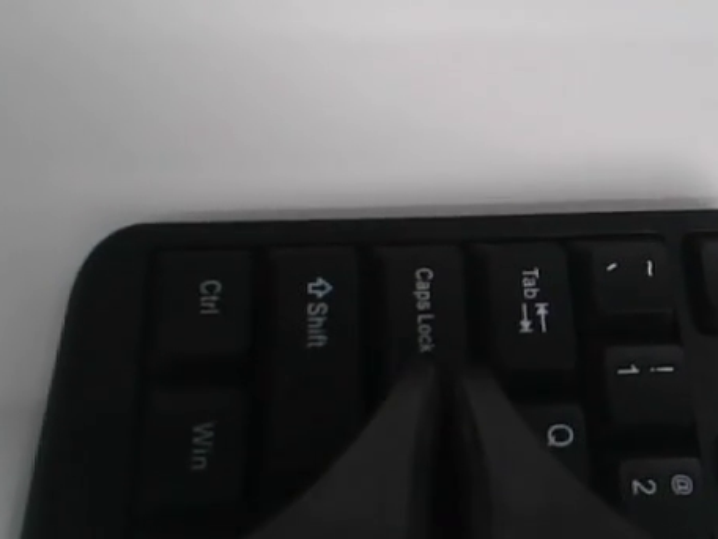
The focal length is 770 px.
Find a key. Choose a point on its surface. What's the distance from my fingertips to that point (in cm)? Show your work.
Where the fingertips would meet: at (445, 460), depth: about 12.0 cm
Key: at (525, 278), depth: about 14.0 cm
Ahead = object depth - fingertip depth = 14.0 - 12.0 = 2.0 cm
Right of the fingertips: about 1.5 cm
Down from the fingertips: about -2.7 cm
Straight-line distance = sqrt(ahead^2 + right^2 + down^2) = sqrt(2.0^2 + 1.5^2 + (-2.7)^2) = 3.7 cm
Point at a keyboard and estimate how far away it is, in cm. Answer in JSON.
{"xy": [662, 344], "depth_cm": 13.8}
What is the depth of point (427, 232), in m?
0.145
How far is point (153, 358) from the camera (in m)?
0.133
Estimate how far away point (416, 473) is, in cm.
8.2
